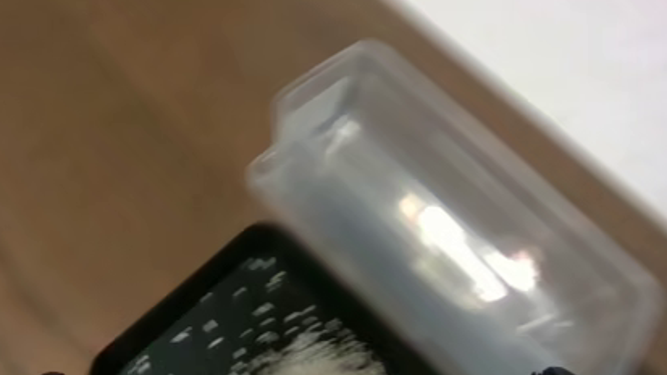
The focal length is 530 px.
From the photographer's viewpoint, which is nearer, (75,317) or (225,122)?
(75,317)

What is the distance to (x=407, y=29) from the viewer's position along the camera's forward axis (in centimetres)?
67.8

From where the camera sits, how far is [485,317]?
0.47 m

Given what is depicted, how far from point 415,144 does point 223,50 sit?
0.23 meters

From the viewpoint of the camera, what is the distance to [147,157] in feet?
1.51

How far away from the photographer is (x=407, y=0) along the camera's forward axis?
27.16 inches

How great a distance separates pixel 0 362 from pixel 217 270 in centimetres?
16.4

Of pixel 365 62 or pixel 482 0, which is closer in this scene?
pixel 365 62

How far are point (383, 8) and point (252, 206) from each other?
355 mm

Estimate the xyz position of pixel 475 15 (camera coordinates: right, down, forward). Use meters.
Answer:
(0.166, -0.203, 0.642)

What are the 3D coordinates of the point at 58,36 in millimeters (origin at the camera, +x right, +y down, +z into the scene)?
(-270, -148, 503)

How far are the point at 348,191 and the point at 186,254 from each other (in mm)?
165

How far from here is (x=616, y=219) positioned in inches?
23.85

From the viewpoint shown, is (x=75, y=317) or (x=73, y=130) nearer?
(x=75, y=317)

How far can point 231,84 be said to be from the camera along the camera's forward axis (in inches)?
21.16

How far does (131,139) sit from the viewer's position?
1.523ft

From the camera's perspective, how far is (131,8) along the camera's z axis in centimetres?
55.2

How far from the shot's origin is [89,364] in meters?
0.35

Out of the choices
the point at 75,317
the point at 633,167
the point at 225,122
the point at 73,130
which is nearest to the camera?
the point at 75,317

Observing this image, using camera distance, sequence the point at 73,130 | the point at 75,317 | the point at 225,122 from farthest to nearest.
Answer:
the point at 225,122
the point at 73,130
the point at 75,317

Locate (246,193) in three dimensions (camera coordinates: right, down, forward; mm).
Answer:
(-80, 5, 472)

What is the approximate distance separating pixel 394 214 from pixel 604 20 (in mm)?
297

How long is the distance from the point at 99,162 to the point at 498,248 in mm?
372
